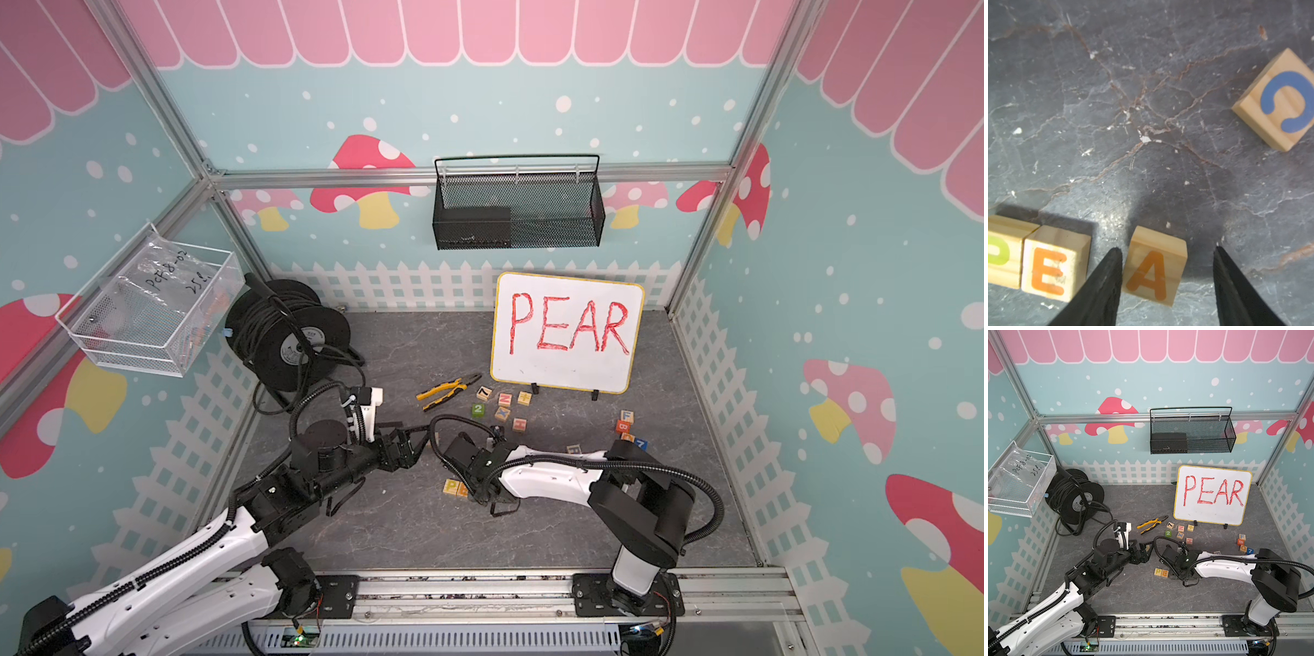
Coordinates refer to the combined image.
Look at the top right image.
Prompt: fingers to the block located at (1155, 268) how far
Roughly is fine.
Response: 9 millimetres

